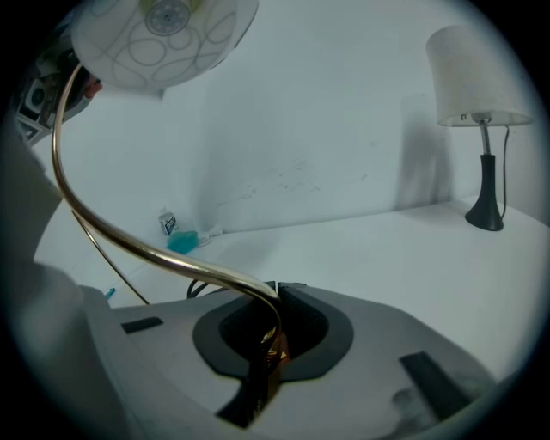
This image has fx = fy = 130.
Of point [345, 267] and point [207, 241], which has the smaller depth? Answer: Point [345, 267].
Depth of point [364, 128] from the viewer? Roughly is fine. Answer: 25 cm.
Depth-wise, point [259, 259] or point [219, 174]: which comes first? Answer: Point [259, 259].
